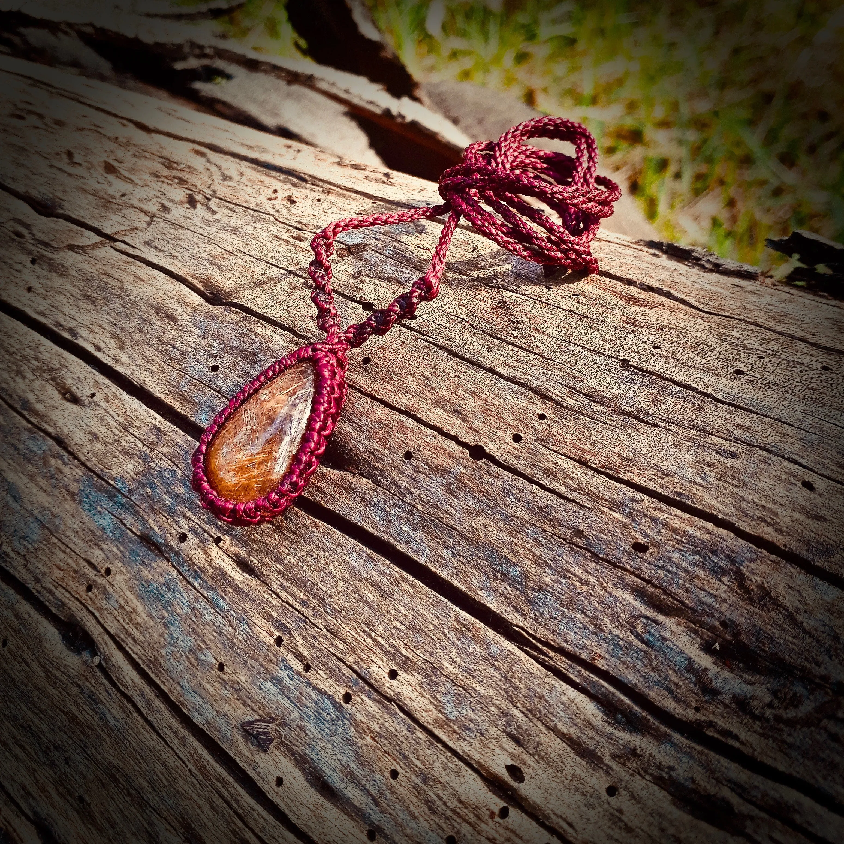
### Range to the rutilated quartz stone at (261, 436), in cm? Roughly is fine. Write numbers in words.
fourteen centimetres

